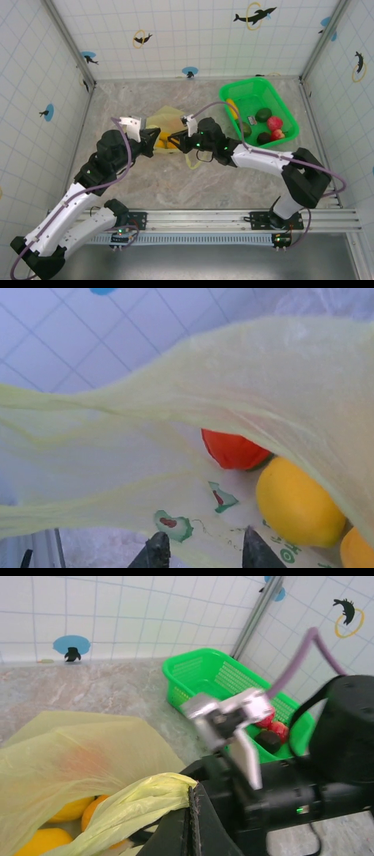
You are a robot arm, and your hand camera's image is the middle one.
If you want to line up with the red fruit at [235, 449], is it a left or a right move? Right
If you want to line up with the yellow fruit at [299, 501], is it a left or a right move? Right
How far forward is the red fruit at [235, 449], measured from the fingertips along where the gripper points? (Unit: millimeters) 214 mm
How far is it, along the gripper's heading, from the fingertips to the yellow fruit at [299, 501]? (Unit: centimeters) 12 cm
